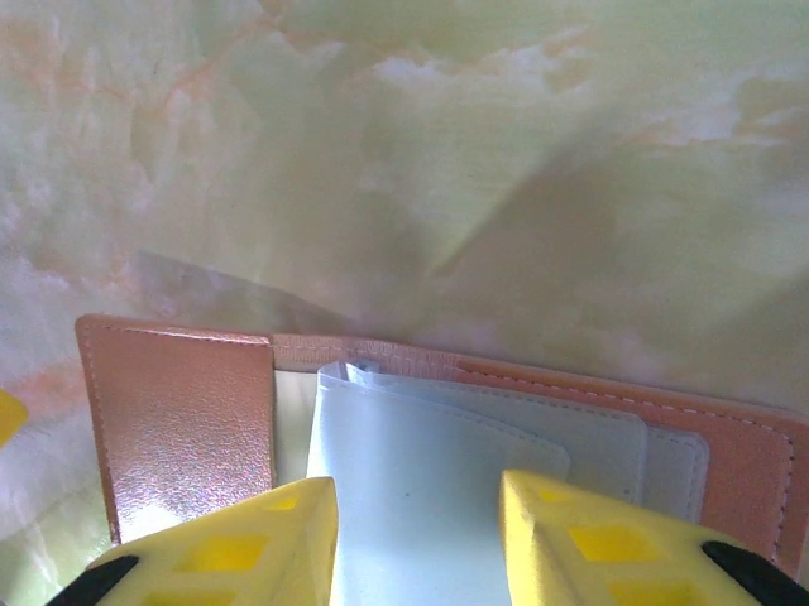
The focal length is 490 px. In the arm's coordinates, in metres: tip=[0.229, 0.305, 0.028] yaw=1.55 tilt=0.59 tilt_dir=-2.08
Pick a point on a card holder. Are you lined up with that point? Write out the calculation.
Card holder: pixel (190, 415)
Where the gripper would land: (443, 471)
Gap right in the image ~ -0.073 m
Gap up in the image ~ 0.001 m
Image right, in the arm's axes = (cos(yaw), sin(yaw)) = (cos(1.55), sin(1.55)) = (0.021, 1.000)
Image up, in the arm's axes = (-sin(yaw), cos(yaw)) = (-1.000, 0.021)
Move = gap right * image right + gap up * image up = -0.073 * (0.021, 1.000) + 0.001 * (-1.000, 0.021) = (-0.003, -0.073) m
New position = tip + move = (0.229, 0.305) + (-0.003, -0.073) = (0.226, 0.232) m
Length of the move = sqrt((-0.003)**2 + (-0.073)**2) = 0.073 m
Lined up (within 0.02 m)? 0.073 >= 0.02, so no
